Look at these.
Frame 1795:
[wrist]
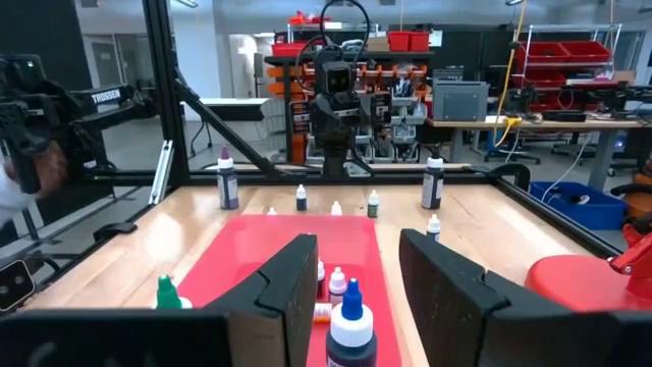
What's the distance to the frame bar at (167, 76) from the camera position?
That's 66.2 centimetres.
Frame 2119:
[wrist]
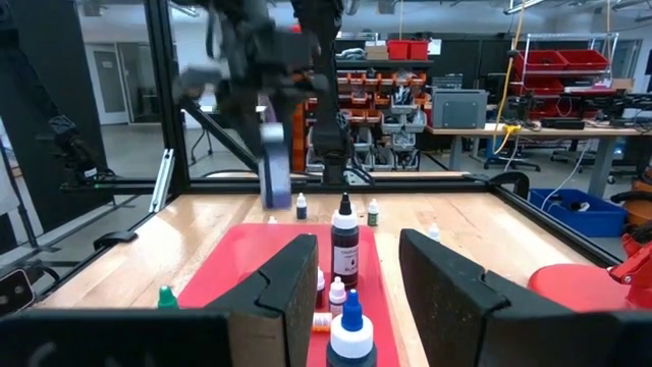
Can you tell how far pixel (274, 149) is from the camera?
The depth is 37.1 centimetres.
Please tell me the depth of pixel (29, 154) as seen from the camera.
It's roughly 207.9 centimetres from the lens.
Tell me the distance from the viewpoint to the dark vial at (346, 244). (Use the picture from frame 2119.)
Around 34.5 centimetres.
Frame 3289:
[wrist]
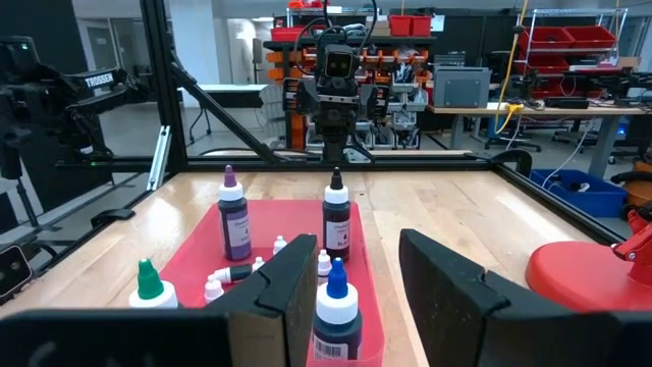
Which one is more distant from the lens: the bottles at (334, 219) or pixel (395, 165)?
It would be pixel (395, 165).
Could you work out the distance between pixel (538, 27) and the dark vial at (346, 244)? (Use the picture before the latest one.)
Estimated: 424.9 centimetres.
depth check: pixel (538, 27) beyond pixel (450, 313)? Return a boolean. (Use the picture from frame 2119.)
True
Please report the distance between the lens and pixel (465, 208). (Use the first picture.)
62.3 centimetres.
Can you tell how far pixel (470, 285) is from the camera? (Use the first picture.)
I'd say 6.7 centimetres.
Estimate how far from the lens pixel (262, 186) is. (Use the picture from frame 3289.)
About 66.6 centimetres from the camera.
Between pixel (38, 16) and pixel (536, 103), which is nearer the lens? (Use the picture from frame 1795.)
Pixel (38, 16) is the nearer one.
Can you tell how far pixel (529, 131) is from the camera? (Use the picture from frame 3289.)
I'd say 358.5 centimetres.
